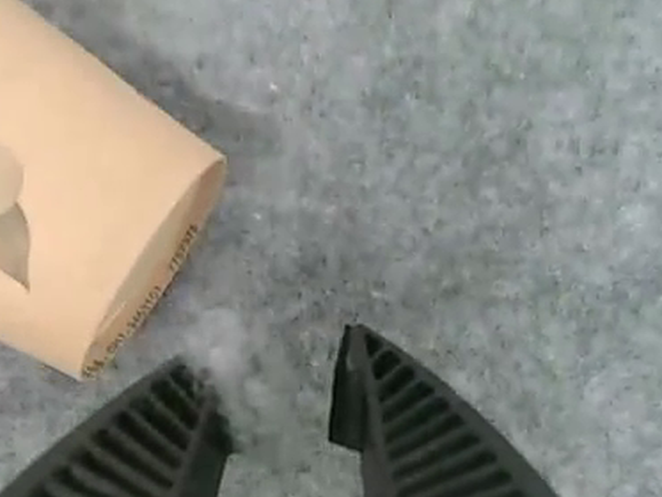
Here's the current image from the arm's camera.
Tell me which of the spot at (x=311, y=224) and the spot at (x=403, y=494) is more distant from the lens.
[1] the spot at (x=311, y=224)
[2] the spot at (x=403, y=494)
[1]
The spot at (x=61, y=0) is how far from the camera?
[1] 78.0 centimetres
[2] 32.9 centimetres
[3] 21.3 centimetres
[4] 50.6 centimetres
[3]
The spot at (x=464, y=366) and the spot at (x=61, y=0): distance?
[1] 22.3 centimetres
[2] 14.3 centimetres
[2]
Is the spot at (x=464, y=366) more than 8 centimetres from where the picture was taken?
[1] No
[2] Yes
[2]
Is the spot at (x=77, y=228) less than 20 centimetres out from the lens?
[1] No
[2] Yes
[2]
